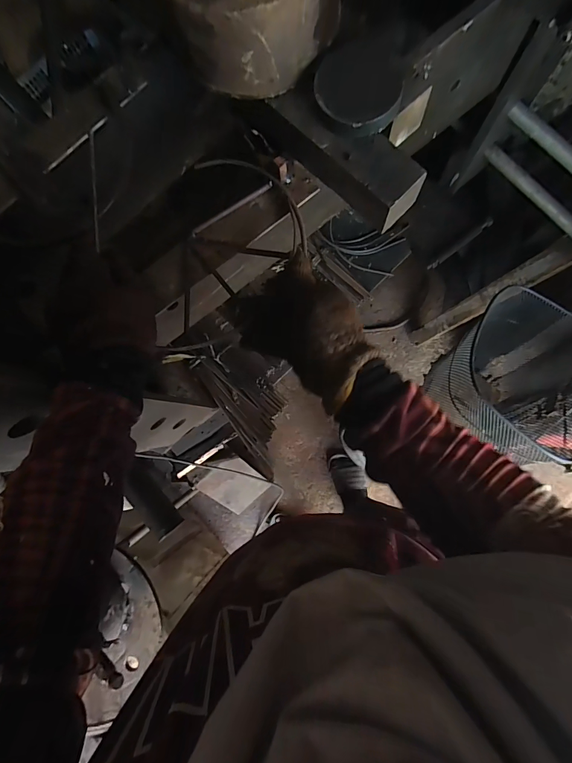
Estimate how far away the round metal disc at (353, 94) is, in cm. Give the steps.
Endpoints: (358, 39), (358, 137)
Real size ~ 9.0 cm
Apparent size = 137 - 39 = 98 px
Focal length ~ 370 px
Distance from the camera = focal length * real size / apparent size = 370 * 9.0 / 98 = 34.0 cm
